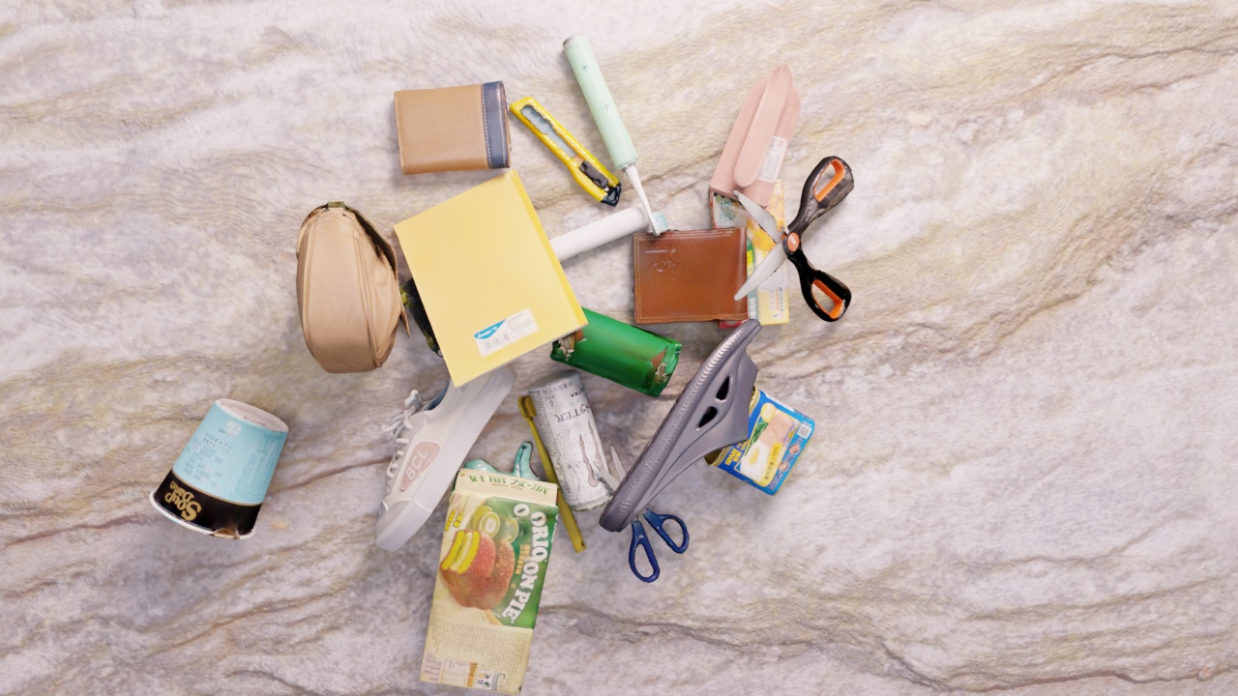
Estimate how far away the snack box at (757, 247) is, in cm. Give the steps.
Edge pixels: (778, 180), (786, 323)
Actual span across the view ≈ 15.6 cm
Span in pixels = √((786 - 778)² + (323 - 180)²) = 143 px
Focal length ≈ 890 px
Depth = focal length · actual span / span in pixels = 890 · 15.6 / 143 = 97.1 cm
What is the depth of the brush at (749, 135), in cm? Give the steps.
Edge pixels: (785, 64), (741, 191)
Actual span across the view ≈ 13.7 cm
Span in pixels = √((785 - 741)² + (191 - 64)²) = 134 px
Depth = focal length · actual span / span in pixels = 890 · 13.7 / 134 = 91.0 cm
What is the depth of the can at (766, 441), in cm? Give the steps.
Edge pixels: (783, 403), (739, 478)
Actual span across the view ≈ 9.6 cm
Span in pixels = √((783 - 739)² + (478 - 403)²) = 87 px
Depth = focal length · actual span / span in pixels = 890 · 9.6 / 87 = 98.2 cm
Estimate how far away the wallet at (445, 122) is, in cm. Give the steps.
Edge pixels: (396, 127), (507, 127)
Actual span across the view ≈ 11.6 cm
Span in pixels = 507 - 396 = 111 px
Depth = focal length · actual span / span in pixels = 890 · 11.6 / 111 = 93.0 cm
